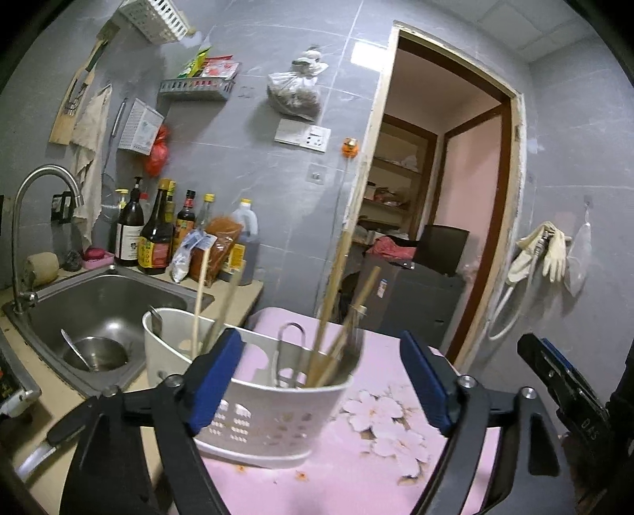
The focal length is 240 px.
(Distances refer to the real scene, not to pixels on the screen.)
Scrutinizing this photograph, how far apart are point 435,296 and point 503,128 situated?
40.04 inches

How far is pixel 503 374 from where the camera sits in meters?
0.764

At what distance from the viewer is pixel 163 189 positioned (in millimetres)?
541

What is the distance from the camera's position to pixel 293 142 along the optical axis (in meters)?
0.707

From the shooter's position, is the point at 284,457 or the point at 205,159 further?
the point at 205,159

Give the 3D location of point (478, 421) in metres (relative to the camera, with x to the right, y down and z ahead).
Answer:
(0.048, 0.046, 0.050)

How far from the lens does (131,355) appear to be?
17.07 inches

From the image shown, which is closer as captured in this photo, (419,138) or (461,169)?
(461,169)

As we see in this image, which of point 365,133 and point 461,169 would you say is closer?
point 365,133

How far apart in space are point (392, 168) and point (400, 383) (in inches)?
79.25

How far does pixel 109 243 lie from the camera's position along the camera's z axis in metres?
0.559

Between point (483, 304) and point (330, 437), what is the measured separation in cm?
97.2

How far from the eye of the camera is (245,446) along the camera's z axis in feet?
0.569

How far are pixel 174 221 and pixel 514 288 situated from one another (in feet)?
4.521

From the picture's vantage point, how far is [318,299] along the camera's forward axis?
826 millimetres

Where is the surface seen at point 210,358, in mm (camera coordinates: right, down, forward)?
(-41, 35, 82)

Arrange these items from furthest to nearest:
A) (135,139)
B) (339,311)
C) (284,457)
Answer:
(339,311)
(135,139)
(284,457)

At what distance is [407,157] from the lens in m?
1.968

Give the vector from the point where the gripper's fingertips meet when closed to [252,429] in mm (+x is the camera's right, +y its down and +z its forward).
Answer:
(-55, 103, 37)

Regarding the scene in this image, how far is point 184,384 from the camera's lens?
0.215ft

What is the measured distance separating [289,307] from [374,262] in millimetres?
805

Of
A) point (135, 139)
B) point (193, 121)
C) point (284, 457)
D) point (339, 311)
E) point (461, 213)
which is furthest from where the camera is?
point (339, 311)

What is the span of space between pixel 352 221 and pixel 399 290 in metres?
0.585

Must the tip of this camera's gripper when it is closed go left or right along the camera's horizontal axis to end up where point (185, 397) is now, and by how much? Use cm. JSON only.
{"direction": "left", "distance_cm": 4.3}

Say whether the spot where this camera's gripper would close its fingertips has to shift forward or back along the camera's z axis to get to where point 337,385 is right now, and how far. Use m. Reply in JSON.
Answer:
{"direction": "forward", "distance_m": 0.071}

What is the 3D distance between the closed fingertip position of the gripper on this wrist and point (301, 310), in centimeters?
71.1

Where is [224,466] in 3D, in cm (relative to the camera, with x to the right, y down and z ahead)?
(-9.4, 20.1, 16.9)
